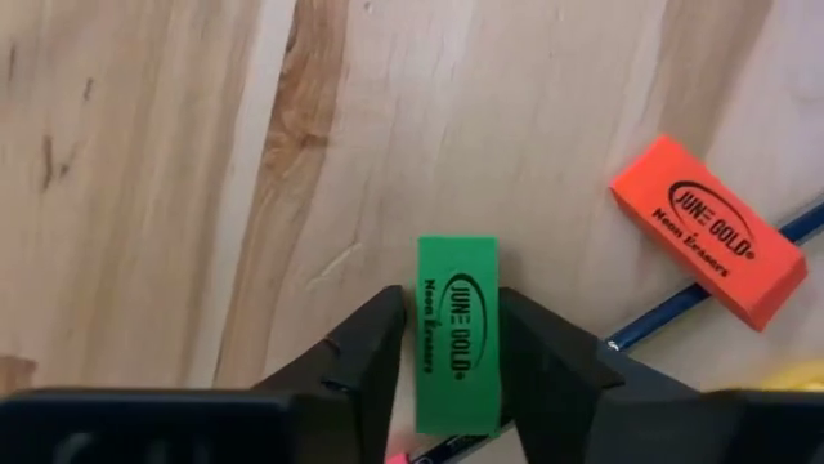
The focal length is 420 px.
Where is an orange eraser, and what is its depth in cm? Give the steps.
Pixel: (707, 232)
Edge pixels: (632, 162), (785, 298)
Size in pixels = √((785 - 632)² + (298 - 162)²) = 205 px
Physical size ≈ 5.0 cm
Distance = focal length · physical size / size in pixels = 420 · 5.0 / 205 = 10.2 cm
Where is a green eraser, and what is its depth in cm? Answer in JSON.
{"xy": [456, 331], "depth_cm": 9.6}
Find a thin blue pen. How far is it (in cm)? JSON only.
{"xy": [697, 299], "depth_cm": 11.1}
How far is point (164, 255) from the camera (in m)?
0.110
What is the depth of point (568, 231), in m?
0.117
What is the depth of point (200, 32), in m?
0.106
